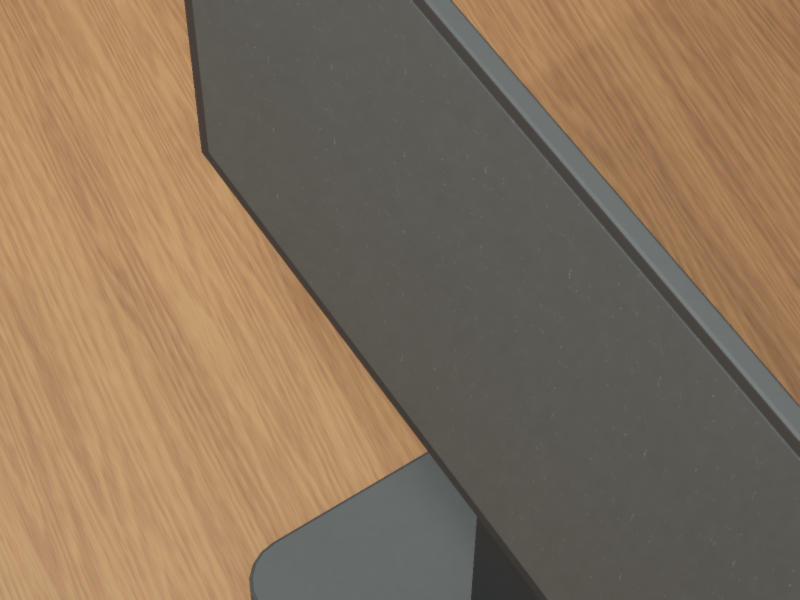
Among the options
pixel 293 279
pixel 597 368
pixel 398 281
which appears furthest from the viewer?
pixel 293 279

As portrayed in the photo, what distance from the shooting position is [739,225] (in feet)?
4.289

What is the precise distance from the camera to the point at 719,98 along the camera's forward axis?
135.3 cm

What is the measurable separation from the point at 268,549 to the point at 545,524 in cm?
24.7

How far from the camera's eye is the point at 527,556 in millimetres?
1024

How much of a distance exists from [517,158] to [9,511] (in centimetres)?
49.4

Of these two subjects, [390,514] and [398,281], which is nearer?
[398,281]

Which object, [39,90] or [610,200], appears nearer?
[610,200]

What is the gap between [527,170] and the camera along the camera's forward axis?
31.84 inches

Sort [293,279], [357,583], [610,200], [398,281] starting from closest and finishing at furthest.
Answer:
1. [610,200]
2. [398,281]
3. [357,583]
4. [293,279]

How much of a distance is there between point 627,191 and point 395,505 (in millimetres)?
240

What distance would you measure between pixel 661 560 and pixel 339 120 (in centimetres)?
22.3

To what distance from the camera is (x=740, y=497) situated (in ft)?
2.581

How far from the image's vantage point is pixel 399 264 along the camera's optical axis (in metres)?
0.981

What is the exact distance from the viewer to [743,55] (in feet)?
4.493

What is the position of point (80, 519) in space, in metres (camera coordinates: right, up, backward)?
(-0.164, -0.113, -1.210)

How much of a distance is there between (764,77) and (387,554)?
377mm

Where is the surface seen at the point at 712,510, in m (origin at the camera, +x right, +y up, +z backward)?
(0.108, -0.073, -0.814)

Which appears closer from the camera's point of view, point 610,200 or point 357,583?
point 610,200

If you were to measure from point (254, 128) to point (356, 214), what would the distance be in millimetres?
93

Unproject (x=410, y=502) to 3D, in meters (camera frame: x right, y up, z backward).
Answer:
(0.005, -0.104, -1.205)

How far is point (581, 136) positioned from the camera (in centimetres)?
133.9

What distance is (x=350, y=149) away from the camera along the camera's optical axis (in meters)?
0.963
